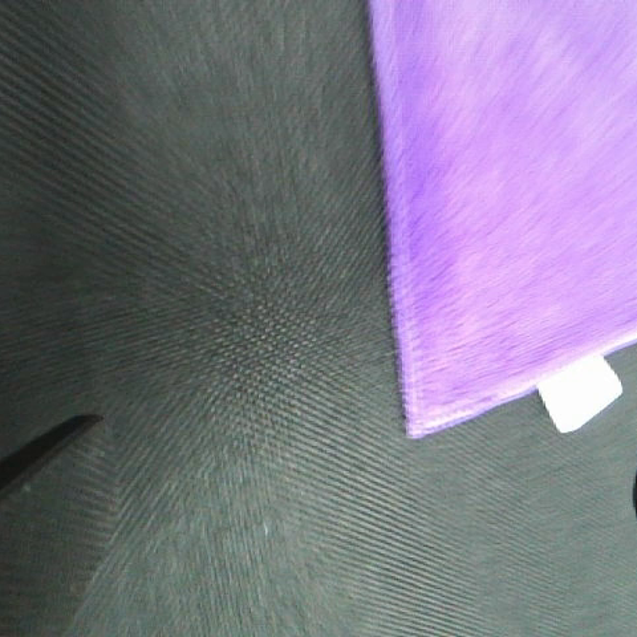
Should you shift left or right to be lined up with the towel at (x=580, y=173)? right
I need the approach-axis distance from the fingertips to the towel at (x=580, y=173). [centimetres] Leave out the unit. 7.4
